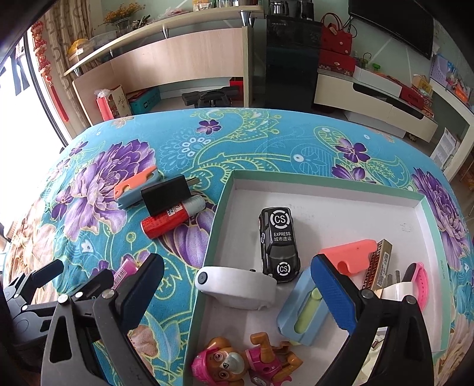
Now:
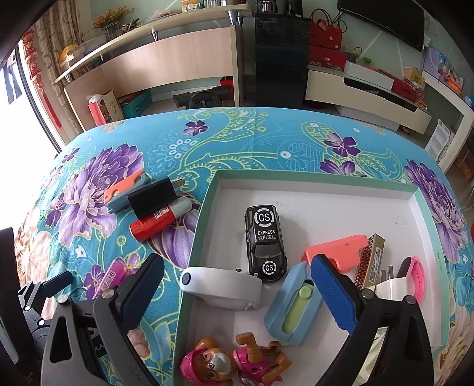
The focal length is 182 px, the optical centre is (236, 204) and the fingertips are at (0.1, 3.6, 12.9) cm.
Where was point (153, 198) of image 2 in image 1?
[167, 196]
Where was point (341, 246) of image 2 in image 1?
[352, 250]
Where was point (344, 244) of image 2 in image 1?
[355, 248]
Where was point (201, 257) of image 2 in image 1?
[215, 257]
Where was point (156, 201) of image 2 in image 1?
[170, 199]
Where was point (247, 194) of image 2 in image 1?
[261, 195]
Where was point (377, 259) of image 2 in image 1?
[385, 263]
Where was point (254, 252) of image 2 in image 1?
[269, 253]
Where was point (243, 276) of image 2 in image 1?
[258, 276]
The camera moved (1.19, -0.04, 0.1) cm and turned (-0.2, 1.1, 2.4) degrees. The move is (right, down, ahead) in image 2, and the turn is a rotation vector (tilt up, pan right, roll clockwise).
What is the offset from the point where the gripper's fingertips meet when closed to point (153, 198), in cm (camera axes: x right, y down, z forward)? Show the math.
In image 1: (167, 196)
Lens distortion: too large to triangulate
Depth by eye ~ 17.6 cm
Right of the camera ~ -8.6 cm
Down from the camera ~ -0.6 cm
Offset = (right, down, depth) - fingertips = (-8.6, -0.6, 17.6) - (0.1, 3.6, 12.9) = (-8.7, -4.2, 4.7) cm
If I closed now, would that point be between the fingertips? no
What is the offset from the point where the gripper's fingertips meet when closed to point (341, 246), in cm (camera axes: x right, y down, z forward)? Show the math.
In image 1: (352, 250)
Lens distortion: too large to triangulate
Depth by eye ~ 14.1 cm
Right of the camera ~ 9.5 cm
Down from the camera ~ 3.8 cm
Offset = (right, down, depth) - fingertips = (9.5, 3.8, 14.1) - (0.1, 3.6, 12.9) = (9.4, 0.2, 1.2) cm
If I closed now, would that point be between the fingertips? no
